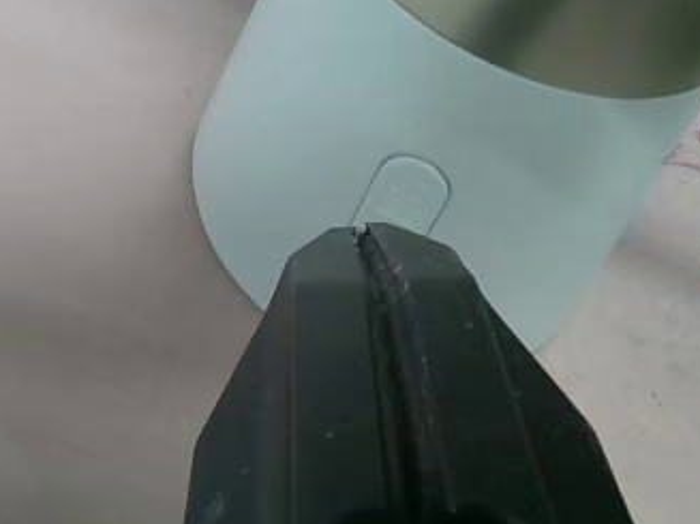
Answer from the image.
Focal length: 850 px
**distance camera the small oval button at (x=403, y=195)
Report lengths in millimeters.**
120 mm

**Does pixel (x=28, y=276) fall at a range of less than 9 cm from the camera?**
no

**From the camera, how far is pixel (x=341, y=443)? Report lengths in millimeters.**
63 mm

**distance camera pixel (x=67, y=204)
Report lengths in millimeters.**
149 mm

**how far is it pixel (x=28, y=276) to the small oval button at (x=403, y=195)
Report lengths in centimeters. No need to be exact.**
7 cm

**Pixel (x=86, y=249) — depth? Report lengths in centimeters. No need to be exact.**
15 cm

